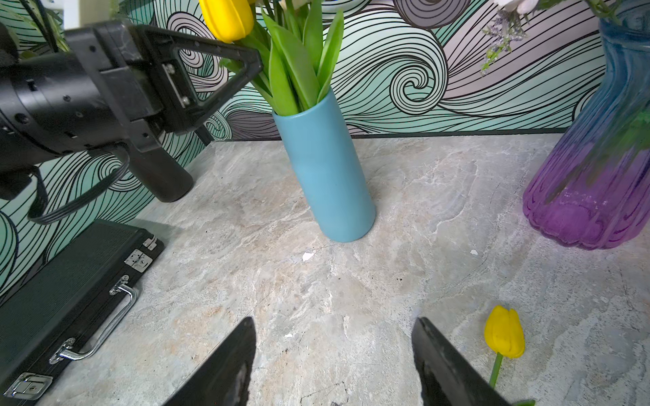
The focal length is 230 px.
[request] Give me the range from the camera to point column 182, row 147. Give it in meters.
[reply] That's 0.776 m.
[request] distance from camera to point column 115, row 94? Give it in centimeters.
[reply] Roughly 13.5 cm from the viewpoint.
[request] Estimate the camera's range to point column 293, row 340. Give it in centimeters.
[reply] Looks like 31.0 cm.
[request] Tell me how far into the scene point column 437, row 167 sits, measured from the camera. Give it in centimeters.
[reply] 43.9 cm or so.
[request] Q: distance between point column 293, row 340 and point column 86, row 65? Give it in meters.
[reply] Approximately 0.319 m.
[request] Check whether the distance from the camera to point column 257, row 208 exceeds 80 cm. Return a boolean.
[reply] False
